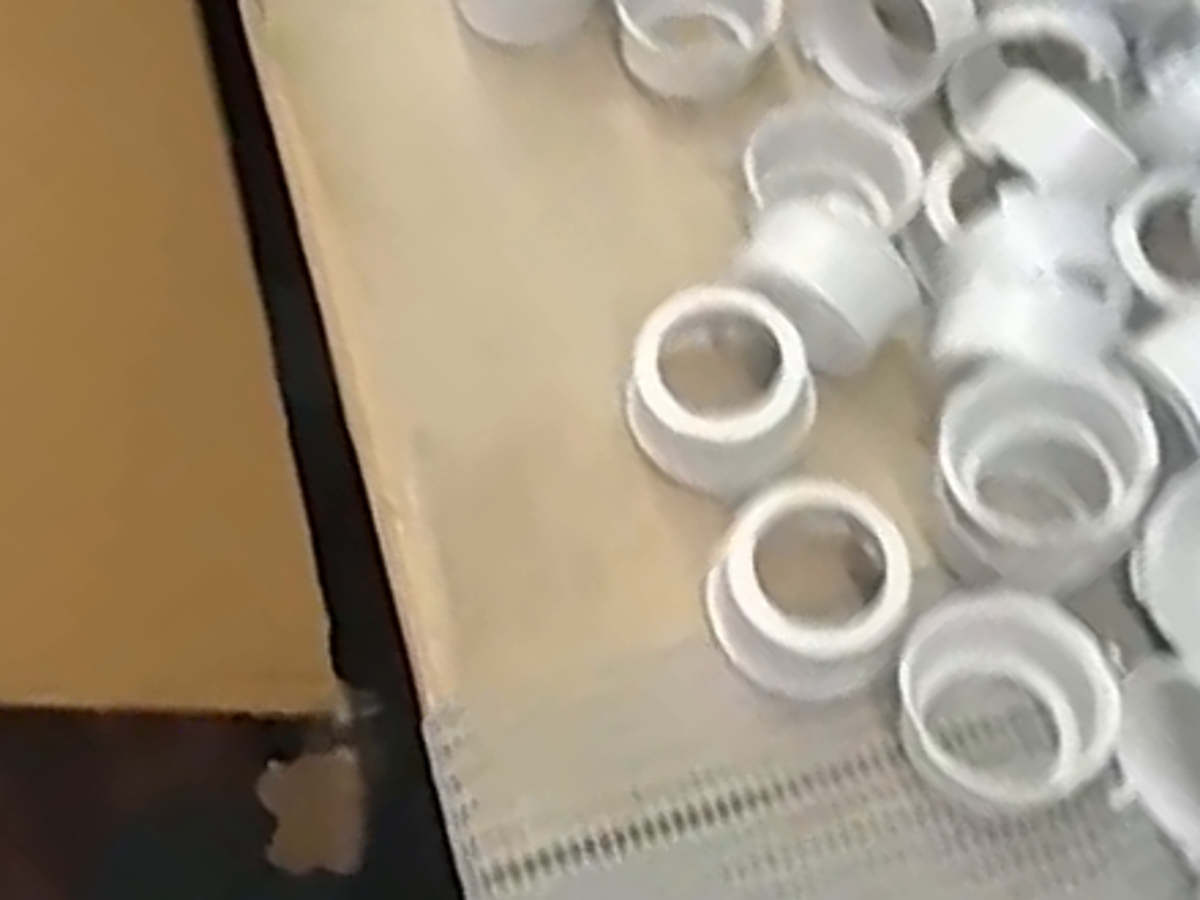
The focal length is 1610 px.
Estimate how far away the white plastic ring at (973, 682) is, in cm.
41.8
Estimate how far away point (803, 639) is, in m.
0.413
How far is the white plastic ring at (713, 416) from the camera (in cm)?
45.8
